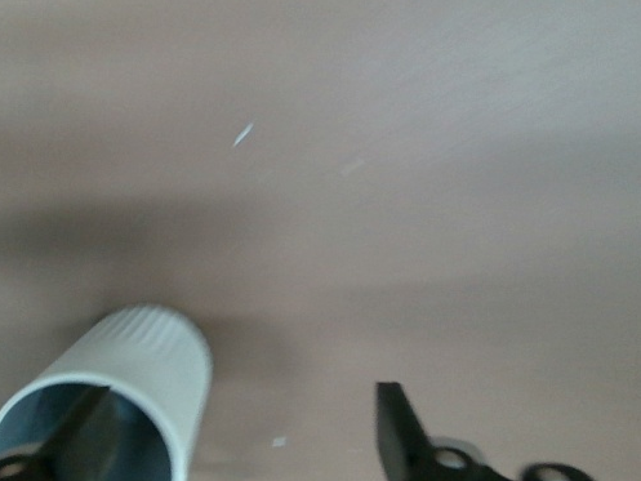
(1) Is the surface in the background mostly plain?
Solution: Yes, mostly plain
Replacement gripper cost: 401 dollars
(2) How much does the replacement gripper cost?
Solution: The replacement gripper costs 401 dollars.
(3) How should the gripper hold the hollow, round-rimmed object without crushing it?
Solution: Gently, by its wall
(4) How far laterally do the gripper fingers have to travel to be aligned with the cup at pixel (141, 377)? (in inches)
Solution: That's 1.9 inches left.
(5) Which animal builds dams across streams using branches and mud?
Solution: The beaver
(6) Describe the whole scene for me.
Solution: A pale, hollow cup-like object with a ridged end lies at the lower left, with a dark gripper part reaching into its opening. Another black gripper part shows at the lower right. Behind them is a plain greyish-beige surface with soft shadows and a few small light marks.
